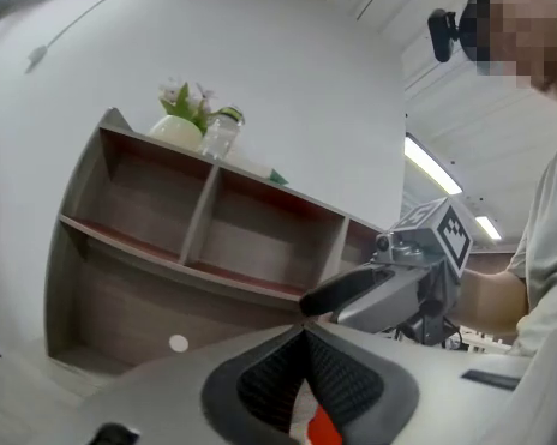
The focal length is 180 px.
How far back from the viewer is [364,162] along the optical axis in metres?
0.610

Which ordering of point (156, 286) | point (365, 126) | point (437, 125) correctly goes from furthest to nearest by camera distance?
point (437, 125)
point (365, 126)
point (156, 286)

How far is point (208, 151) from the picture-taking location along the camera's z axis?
384 millimetres

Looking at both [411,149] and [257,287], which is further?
[411,149]

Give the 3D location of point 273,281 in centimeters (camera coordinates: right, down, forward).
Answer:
(-1.5, 15.7, 46.7)

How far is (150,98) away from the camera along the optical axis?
1.452 ft

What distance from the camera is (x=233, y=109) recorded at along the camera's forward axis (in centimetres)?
40.2

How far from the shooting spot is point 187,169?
0.408 meters

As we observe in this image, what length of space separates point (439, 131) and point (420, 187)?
1.132 metres

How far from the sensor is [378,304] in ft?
0.372

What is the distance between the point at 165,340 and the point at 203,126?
0.530 meters

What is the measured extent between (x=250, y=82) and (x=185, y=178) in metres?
0.397

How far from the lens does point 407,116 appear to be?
1495 millimetres

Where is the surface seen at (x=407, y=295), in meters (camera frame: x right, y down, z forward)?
(0.103, 0.058, 0.117)

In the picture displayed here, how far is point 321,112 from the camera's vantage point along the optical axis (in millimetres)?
591

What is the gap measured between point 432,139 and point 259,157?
7.306 feet

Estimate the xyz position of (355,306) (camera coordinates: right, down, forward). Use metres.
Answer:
(0.056, 0.061, 0.116)

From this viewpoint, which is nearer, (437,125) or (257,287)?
(257,287)

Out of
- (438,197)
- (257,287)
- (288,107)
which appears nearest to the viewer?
(257,287)

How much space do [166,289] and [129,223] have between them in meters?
0.190

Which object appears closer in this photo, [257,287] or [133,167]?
[257,287]

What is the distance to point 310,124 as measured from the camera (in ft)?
1.870

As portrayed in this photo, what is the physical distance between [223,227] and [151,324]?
0.310 meters
